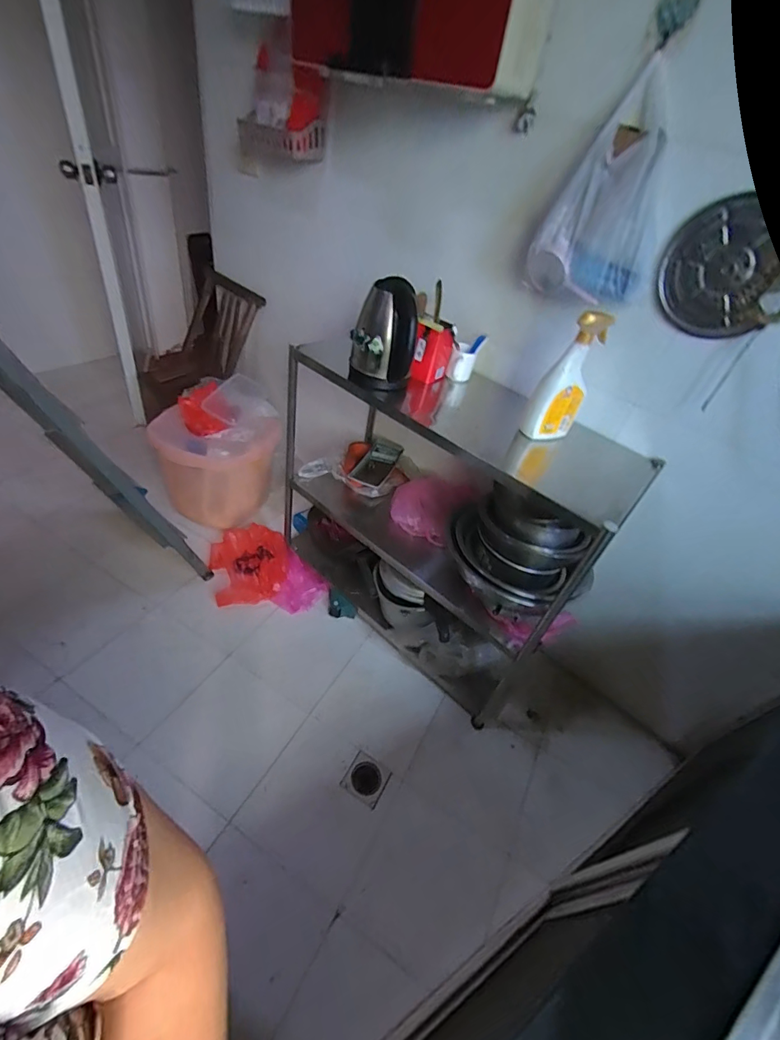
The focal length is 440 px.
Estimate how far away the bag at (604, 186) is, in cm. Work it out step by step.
Endpoints: (662, 53), (527, 284)
Physical span ≈ 52.5 cm
Span in the image = √((662 - 527)² + (284 - 53)²) = 268 px
Depth = focal length · physical span / span in the image = 440 · 52.5 / 268 = 86.2 cm
